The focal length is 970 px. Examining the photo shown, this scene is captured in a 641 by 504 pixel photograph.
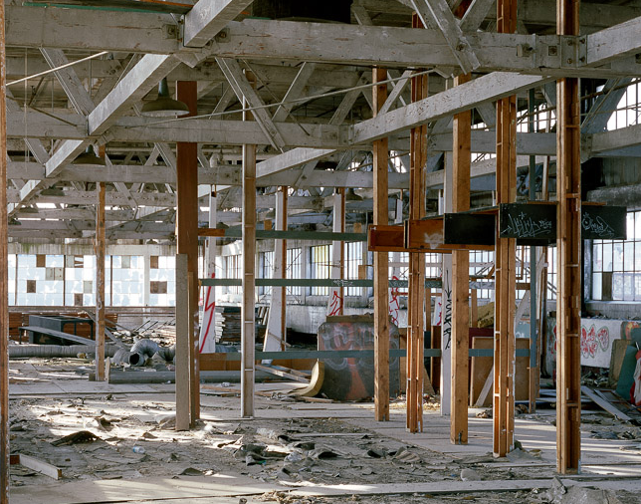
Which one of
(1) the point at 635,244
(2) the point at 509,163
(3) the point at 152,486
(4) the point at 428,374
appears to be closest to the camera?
(3) the point at 152,486

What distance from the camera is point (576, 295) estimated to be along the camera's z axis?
32.8ft

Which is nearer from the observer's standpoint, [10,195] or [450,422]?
[450,422]

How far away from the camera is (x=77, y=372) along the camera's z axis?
21.2 meters

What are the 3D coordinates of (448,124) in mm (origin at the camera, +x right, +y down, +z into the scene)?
(1796, -1803, 14183)

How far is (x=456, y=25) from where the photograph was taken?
343 inches

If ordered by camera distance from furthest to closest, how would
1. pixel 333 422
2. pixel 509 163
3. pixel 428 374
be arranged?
pixel 428 374 → pixel 333 422 → pixel 509 163

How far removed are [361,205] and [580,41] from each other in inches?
670

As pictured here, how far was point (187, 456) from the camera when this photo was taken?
36.1 ft

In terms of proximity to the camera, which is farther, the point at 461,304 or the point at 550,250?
the point at 550,250

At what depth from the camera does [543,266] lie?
55.0ft

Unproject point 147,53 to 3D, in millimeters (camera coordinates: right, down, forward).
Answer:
(-1474, -1689, 8298)

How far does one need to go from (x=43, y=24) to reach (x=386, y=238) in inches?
227

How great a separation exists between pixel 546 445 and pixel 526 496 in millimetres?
3059

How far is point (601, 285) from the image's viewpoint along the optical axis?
2337cm

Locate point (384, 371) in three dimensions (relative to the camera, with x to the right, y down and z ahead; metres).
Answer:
(0.92, 1.72, 14.06)

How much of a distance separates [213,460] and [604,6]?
796cm

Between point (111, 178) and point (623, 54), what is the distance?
38.7ft

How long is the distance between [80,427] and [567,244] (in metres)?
6.91

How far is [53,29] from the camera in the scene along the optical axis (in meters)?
7.78

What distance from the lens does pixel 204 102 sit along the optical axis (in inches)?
799

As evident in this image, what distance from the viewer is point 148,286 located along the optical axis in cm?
5024
